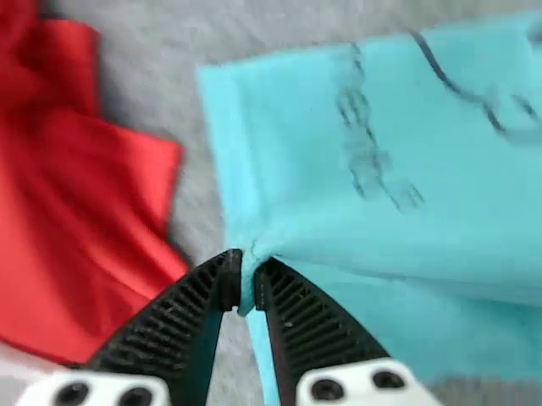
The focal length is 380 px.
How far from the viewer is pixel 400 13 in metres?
0.180

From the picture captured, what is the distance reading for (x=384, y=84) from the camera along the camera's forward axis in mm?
177

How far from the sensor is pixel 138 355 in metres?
0.083

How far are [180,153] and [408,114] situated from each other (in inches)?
4.33

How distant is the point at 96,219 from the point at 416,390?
159mm

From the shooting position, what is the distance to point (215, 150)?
187 millimetres

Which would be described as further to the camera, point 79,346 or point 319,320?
point 79,346

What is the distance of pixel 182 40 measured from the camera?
0.607 feet

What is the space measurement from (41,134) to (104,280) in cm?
7.6

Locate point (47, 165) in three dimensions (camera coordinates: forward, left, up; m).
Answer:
(0.183, 0.100, 0.015)

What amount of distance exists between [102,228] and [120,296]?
1.32 inches

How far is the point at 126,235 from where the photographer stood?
0.622ft

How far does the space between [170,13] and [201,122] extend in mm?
52

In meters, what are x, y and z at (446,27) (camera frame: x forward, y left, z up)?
(0.177, -0.086, 0.078)

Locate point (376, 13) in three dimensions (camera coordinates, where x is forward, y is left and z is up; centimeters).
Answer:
(18.0, -5.4, 8.6)

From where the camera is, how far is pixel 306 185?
17.8 centimetres

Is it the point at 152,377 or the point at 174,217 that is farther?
the point at 174,217

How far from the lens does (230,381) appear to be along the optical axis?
0.197 meters

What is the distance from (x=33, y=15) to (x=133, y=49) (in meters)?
0.054

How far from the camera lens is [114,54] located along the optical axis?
0.619ft

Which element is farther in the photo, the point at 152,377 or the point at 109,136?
the point at 109,136
